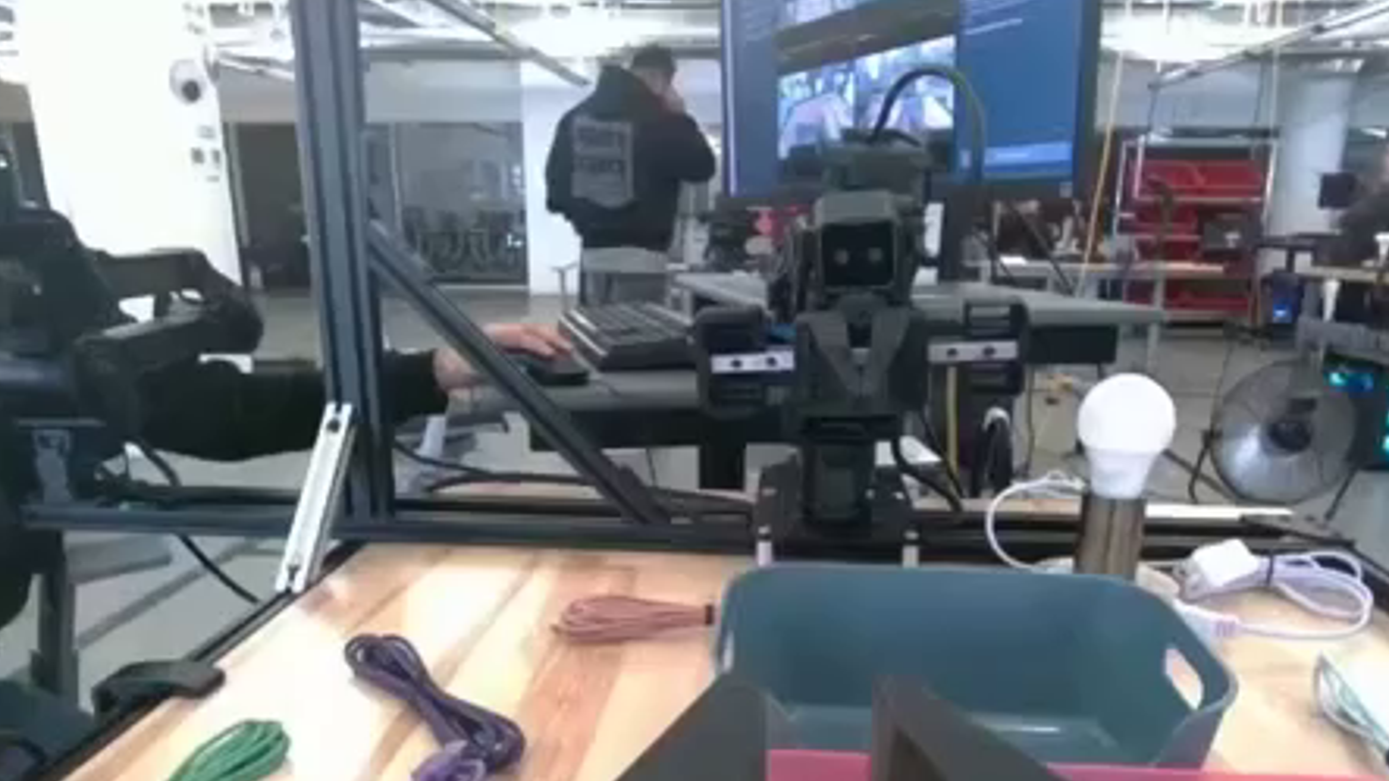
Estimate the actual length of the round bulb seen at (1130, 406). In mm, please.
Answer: Best guess, 75 millimetres.
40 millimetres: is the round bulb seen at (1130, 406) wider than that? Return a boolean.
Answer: true
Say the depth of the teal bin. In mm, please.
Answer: It's roughly 497 millimetres from the lens.
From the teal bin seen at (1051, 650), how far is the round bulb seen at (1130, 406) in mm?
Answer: Best guess: 197 millimetres.
